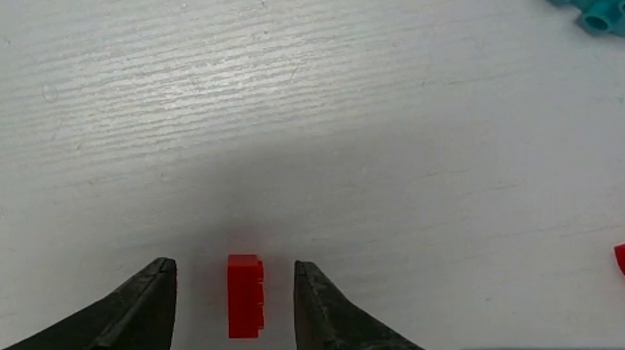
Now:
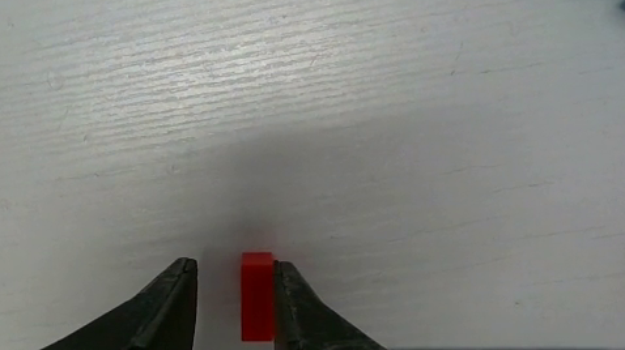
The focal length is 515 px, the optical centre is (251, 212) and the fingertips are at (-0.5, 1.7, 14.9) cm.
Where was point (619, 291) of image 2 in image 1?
[581, 287]
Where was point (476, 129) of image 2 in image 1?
[446, 137]
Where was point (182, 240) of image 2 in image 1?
[170, 244]
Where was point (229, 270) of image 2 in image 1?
[216, 271]
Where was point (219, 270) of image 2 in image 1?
[205, 272]
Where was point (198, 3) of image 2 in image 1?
[184, 20]
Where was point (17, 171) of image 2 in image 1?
[13, 180]
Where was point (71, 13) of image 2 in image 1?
[64, 30]
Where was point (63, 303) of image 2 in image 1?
[57, 306]
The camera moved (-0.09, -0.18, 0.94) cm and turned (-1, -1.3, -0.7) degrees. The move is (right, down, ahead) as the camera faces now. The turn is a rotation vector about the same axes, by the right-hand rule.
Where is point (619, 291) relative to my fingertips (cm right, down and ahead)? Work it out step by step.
Match in image 1: (581, 287)
Lens distortion: small
Corrected for the turn = (581, 287) rotated by (1, 1.3, 0.7) degrees = (596, 283)
Shift in x = 596 − 619 = -23 px
Pixels from centre = 596 − 251 = 345 px
Depth = (focal length × move right − pixels from centre × move ahead) ÷ shift = (515 × (-0.09) − 345 × 0.94) ÷ (-23) = (-46.35 − 324.3) ÷ (-23) = -370.65 ÷ (-23) = 16.1 cm
Right of the camera ≈ 11.7 cm
Down from the camera ≈ 2.5 cm
Offset = (right, down, depth) − fingertips = (11.7, 2.5, 16.1) − (-0.5, 1.7, 14.9) = (12.2, 0.8, 1.2) cm
Between the fingers? no
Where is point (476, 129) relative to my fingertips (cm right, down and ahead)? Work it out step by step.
Match in image 1: (446, 137)
Lens distortion: small
Corrected for the turn = (446, 137) rotated by (1, 1.3, 0.7) degrees = (461, 130)
Shift in x = 461 − 476 = -15 px
Pixels from centre = 461 − 251 = 210 px
Depth = (focal length × move right − pixels from centre × move ahead) ÷ shift = (515 × (-0.09) − 210 × 0.94) ÷ (-15) = (-46.35 − 197.4) ÷ (-15) = -243.75 ÷ (-15) = 16.2 cm
Right of the camera = (x − centre x) × depth ÷ focal length = (476 − 251) × 16.2 ÷ 515 = 7.1 cm
Down from the camera = (y − centre y) × depth ÷ focal length = (129 − 212) × 16.2 ÷ 515 = -2.6 cm
Offset = (right, down, depth) − fingertips = (7.1, -2.6, 16.2) − (-0.5, 1.7, 14.9) = (7.6, -4.3, 1.3) cm
Between the fingers? no
